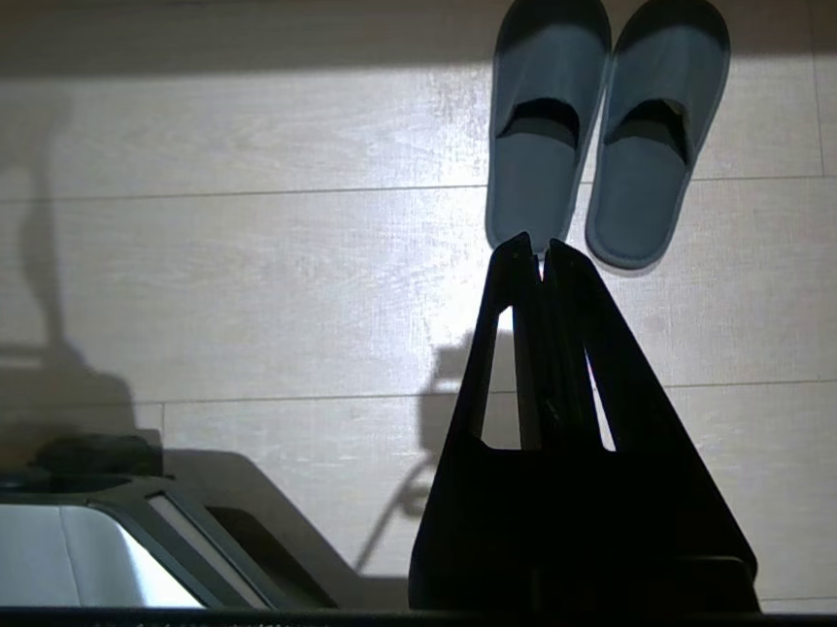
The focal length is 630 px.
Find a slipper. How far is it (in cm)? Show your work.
Location: (671, 55)
Opposite edges: (605, 116), (702, 143)
Span in pixels = sqrt((702 - 605)^2 + (143 - 116)^2) = 101 px
True span ≈ 9.4 cm
Depth = focal length * true span / span in pixels = 630 * 9.4 / 101 = 58.6 cm
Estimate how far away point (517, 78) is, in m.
0.57
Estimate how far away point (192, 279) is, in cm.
59.7
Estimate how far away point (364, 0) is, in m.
0.62
